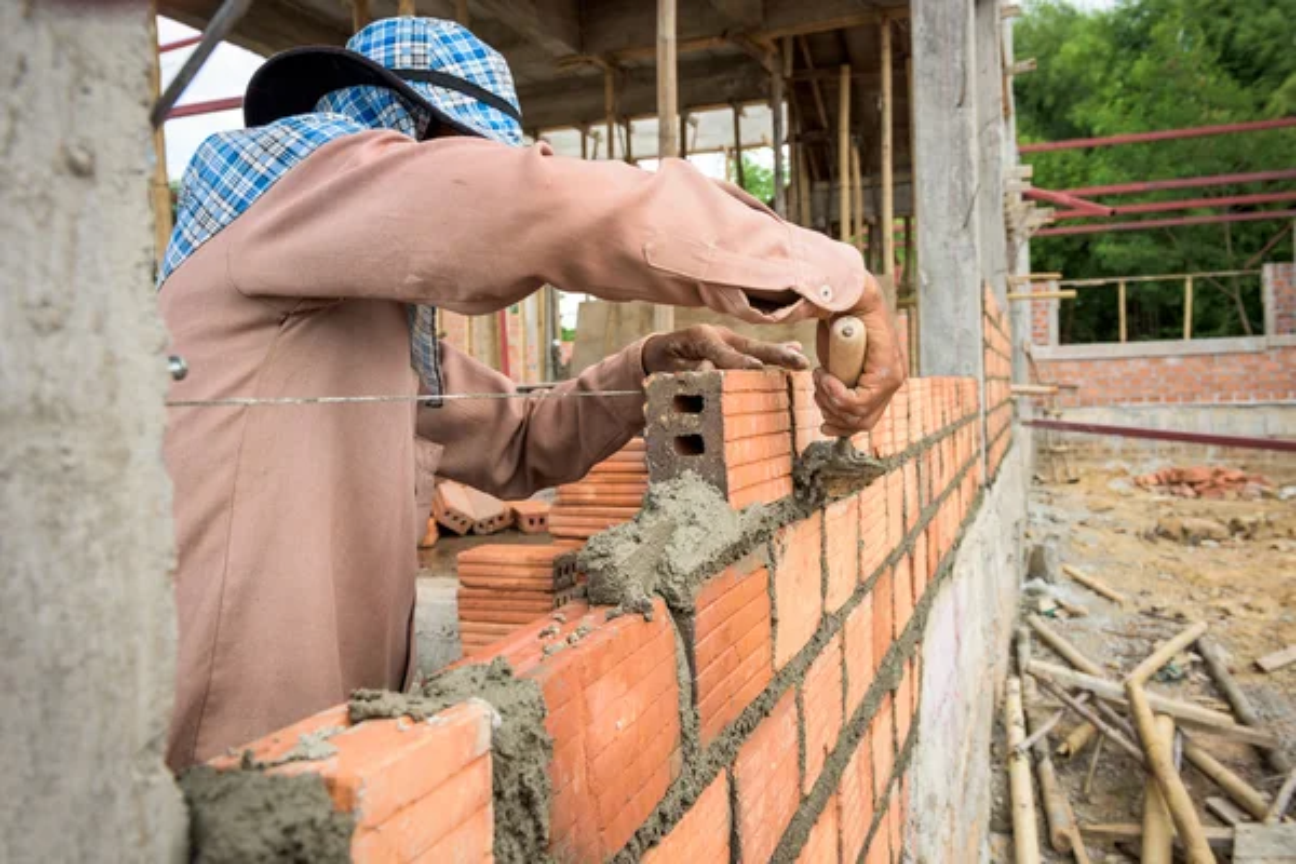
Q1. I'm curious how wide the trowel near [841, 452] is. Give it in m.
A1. 0.08 m

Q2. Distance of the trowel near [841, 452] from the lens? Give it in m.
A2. 1.56 m

